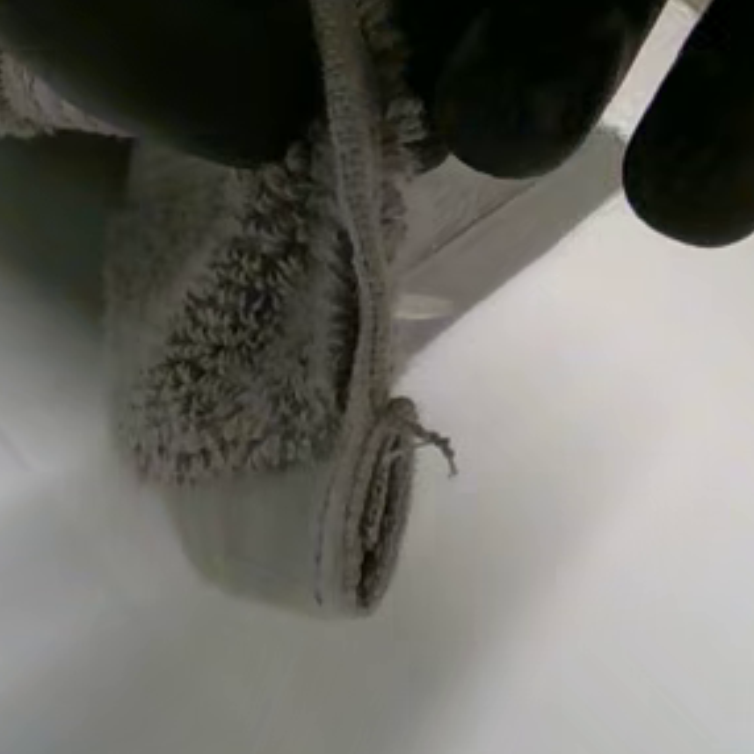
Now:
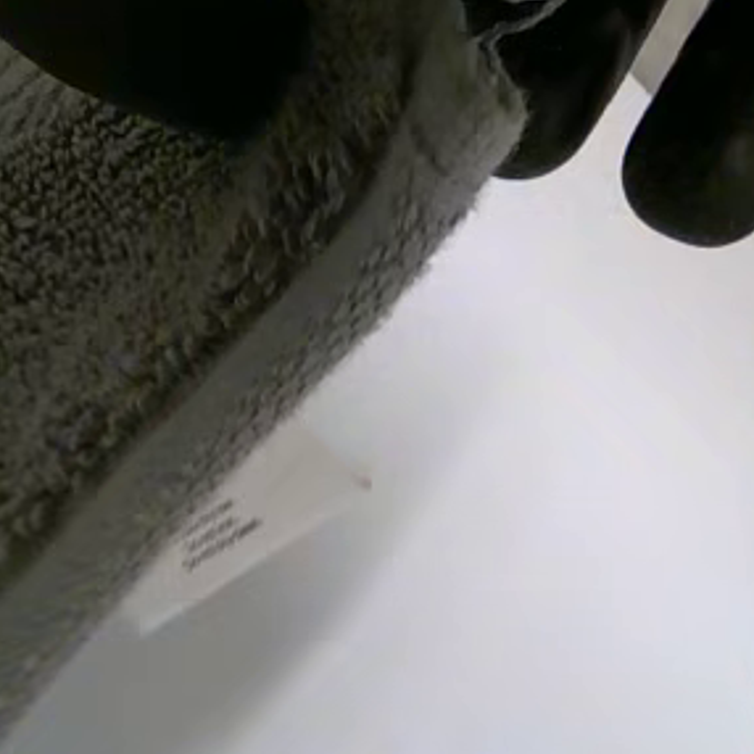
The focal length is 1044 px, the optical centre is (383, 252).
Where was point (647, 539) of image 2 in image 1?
out of view
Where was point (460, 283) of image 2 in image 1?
[664, 294]
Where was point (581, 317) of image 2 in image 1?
out of view
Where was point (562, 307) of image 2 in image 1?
out of view
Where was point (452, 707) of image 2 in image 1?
[713, 713]
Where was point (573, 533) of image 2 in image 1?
out of view
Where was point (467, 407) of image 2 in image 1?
[689, 413]
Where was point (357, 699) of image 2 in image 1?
[612, 696]
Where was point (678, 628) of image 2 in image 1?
out of view
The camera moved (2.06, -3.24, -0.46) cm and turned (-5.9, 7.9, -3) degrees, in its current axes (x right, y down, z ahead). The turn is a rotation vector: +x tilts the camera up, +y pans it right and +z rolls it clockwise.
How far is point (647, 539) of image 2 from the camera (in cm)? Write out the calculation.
In image 1: out of view, so can't triangulate
Depth ≈ 36.6 cm
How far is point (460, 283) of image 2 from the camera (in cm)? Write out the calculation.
In image 1: (664, 294)
Lens distortion: small
With the camera's turn undone = (664, 294) rotated by (5.9, -7.9, 3) degrees = (515, 197)
Shift in y = 197 - 283 = -86 px
Pixels from centre = 197 - 252 = -55 px
Depth = (focal length · move down - pixels from centre · move ahead) / shift = (1044 · (-3.24) - (-55) · (-0.46)) / (-86) = (-3382.56 - 25.3) / (-86) = -3407.86 / (-86) = 39.6 cm
